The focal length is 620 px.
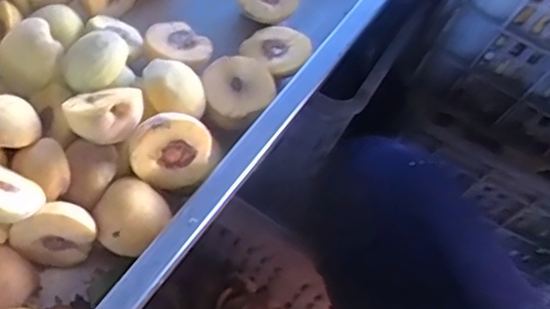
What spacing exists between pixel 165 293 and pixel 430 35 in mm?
461

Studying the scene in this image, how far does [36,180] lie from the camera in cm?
45.2

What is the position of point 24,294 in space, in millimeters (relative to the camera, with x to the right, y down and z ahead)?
(-181, 101, 434)

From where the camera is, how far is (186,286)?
0.766 metres

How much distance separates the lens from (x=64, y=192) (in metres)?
0.458

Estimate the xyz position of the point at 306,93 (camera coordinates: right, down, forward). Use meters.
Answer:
(0.024, -0.053, 0.542)

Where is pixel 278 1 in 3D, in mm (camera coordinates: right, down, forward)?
(1, -153, 616)

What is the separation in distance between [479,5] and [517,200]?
26.3 centimetres

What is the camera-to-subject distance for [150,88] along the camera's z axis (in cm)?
50.0

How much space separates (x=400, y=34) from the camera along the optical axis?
0.807m

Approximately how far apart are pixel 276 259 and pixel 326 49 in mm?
255

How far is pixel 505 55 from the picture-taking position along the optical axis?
692mm

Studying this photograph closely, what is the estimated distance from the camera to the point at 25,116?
46.6 centimetres

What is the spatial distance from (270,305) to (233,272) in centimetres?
5.9

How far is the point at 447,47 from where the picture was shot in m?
0.726

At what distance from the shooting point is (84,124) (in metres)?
0.450

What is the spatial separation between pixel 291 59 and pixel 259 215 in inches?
7.10

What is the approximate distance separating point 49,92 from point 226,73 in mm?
156
